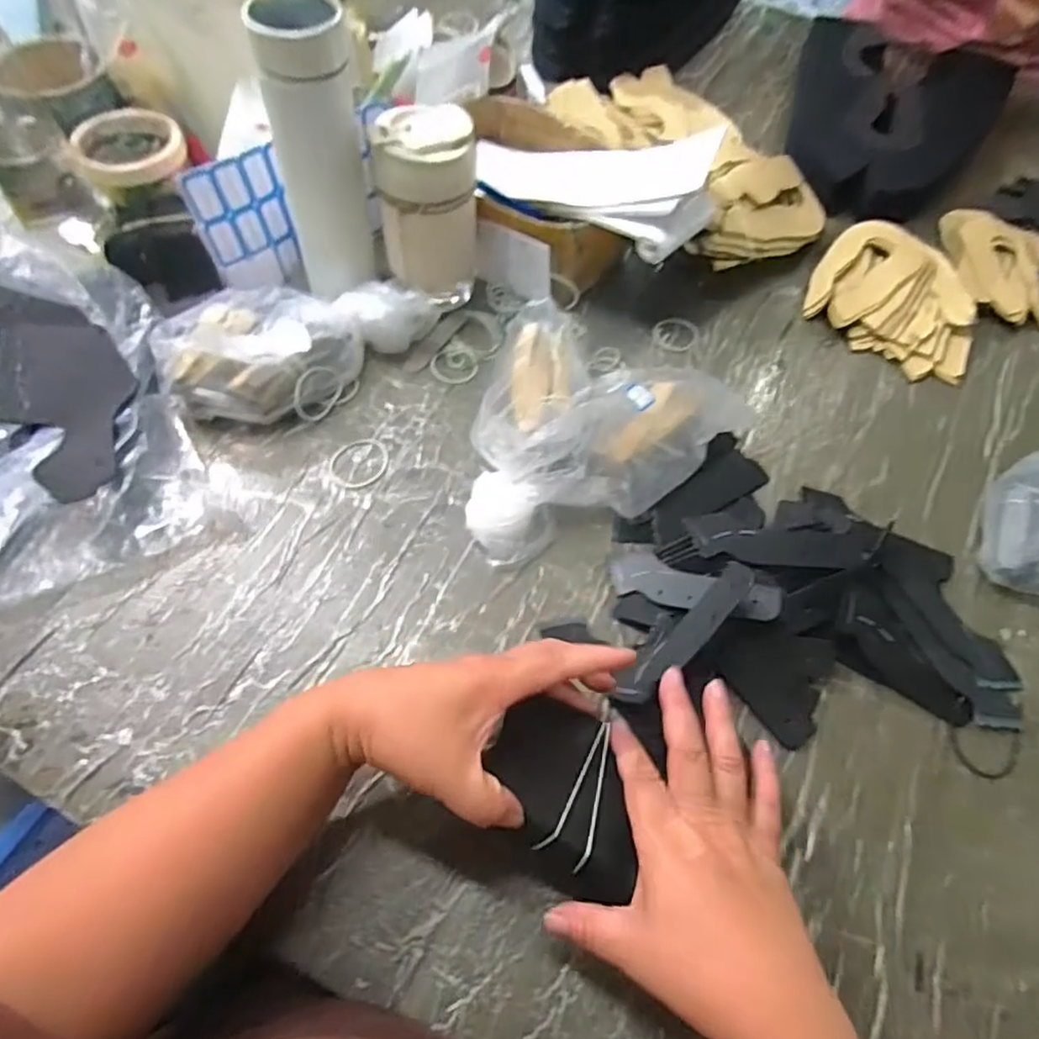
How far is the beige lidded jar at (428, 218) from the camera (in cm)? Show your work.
Edge pixels: (423, 104), (436, 304)
Actual size ≈ 17.1 cm
Size in the image = sqrt((436 - 423)^2 + (304 - 104)^2) = 200 px
Focal length ≈ 640 px
Distance = focal length * actual size / size in the image = 640 * 17.1 / 200 = 54.7 cm
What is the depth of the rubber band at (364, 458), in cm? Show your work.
Edge pixels: (328, 464), (389, 464)
Actual size ≈ 4.9 cm
Size in the image = 389 - 328 = 61 px
Distance = focal length * actual size / size in the image = 640 * 4.9 / 61 = 51.4 cm
